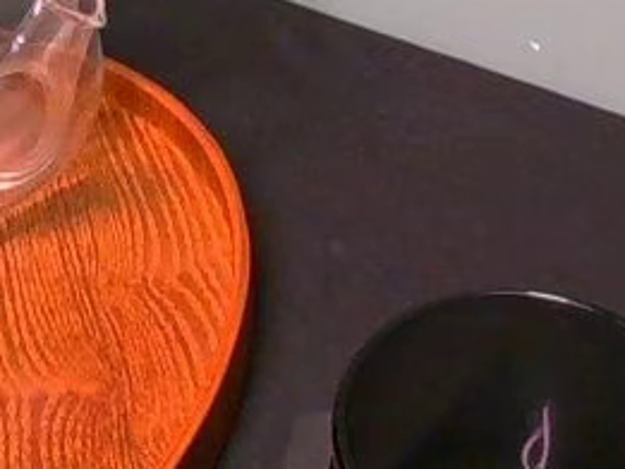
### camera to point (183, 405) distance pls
245 millimetres

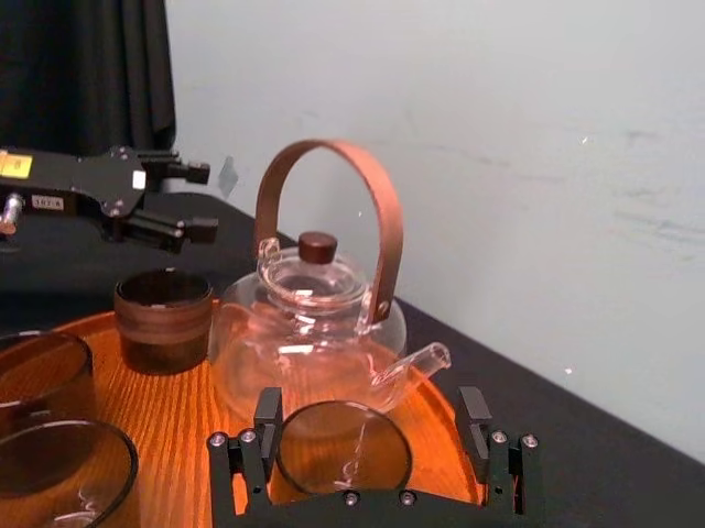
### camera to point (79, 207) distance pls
308 millimetres

